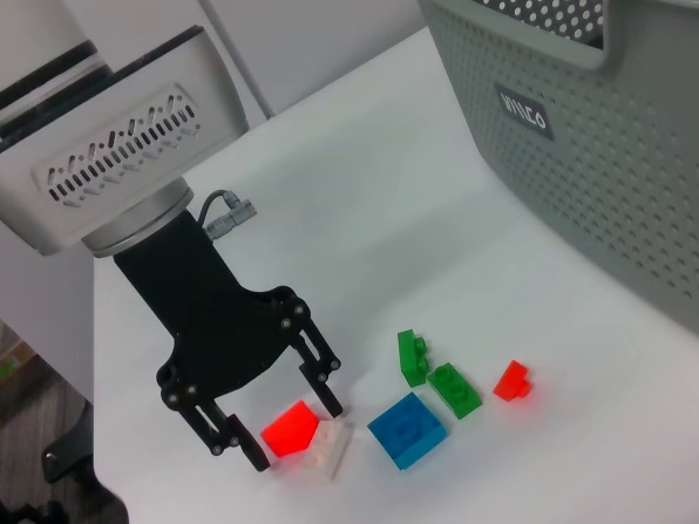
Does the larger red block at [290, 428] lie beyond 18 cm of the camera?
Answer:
yes
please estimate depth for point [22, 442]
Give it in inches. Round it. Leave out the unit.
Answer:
71
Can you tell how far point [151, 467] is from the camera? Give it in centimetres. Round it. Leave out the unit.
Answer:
46
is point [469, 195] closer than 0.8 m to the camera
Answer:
yes
